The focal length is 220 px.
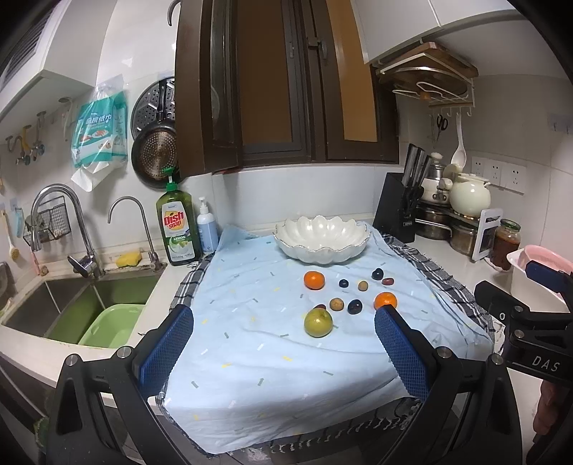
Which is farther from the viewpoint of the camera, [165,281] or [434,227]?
[434,227]

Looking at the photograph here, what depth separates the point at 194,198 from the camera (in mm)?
675

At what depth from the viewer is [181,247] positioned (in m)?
0.609

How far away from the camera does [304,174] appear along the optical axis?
0.718m

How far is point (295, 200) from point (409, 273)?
17.50 inches

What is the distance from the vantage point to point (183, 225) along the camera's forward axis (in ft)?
1.940

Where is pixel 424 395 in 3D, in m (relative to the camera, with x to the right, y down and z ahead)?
(0.051, 0.055, 0.053)

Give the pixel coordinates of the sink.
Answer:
[82, 304]

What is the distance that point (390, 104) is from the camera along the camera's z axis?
732mm

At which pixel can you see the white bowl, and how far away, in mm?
(322, 239), 715 mm

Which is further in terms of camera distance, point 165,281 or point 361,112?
point 361,112

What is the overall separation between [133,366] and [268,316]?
35.5cm

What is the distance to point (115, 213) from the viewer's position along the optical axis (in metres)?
0.627

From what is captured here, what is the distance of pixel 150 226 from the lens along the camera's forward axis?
2.208 ft

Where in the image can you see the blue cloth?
[251,358]

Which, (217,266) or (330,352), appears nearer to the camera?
(330,352)

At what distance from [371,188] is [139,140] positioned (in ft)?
2.753

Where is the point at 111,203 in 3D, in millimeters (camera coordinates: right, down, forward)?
(-623, -144, 610)

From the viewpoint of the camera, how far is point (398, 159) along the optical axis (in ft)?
2.723

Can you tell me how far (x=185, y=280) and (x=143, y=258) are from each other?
300 mm
